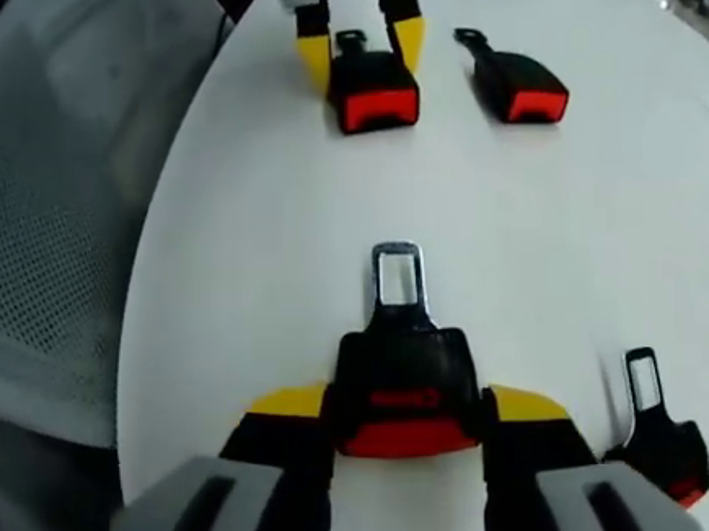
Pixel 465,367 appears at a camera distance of 113mm.
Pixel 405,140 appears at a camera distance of 192mm.
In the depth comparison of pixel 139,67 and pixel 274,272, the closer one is pixel 274,272.
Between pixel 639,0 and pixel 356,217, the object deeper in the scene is pixel 639,0.
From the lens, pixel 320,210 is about 171mm away.
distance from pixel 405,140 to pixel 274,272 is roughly 107mm
